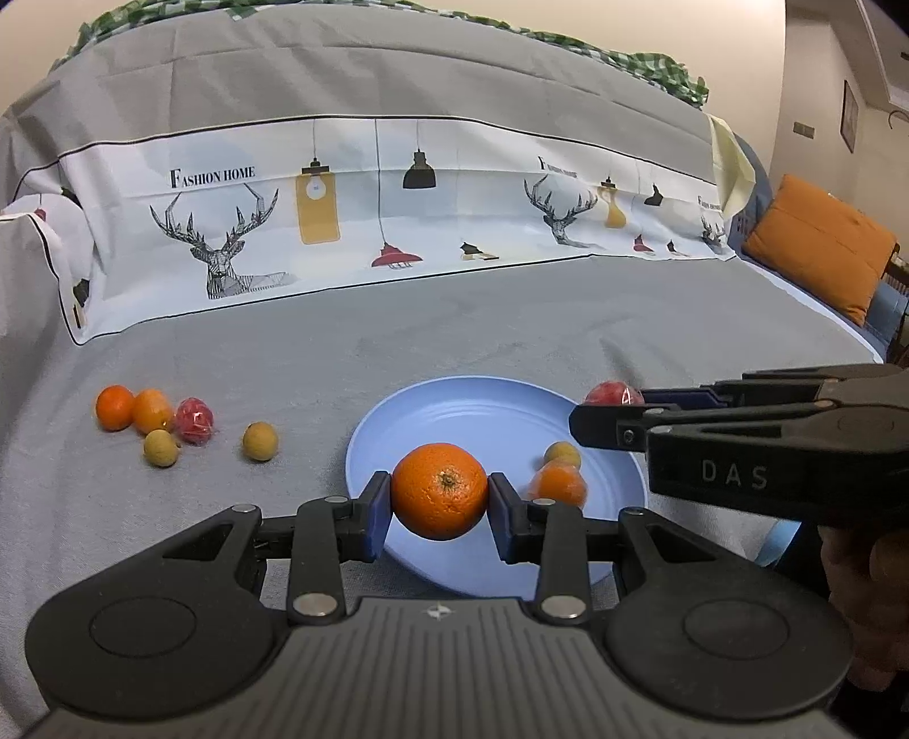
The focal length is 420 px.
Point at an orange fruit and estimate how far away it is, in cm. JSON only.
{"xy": [440, 496], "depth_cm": 13.6}
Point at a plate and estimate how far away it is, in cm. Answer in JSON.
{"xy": [506, 422], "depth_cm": 33.4}
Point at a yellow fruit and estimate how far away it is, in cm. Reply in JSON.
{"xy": [260, 440], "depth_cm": 26.9}
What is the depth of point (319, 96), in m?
0.508
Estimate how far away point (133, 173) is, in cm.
40.7
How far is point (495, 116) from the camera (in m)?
0.638
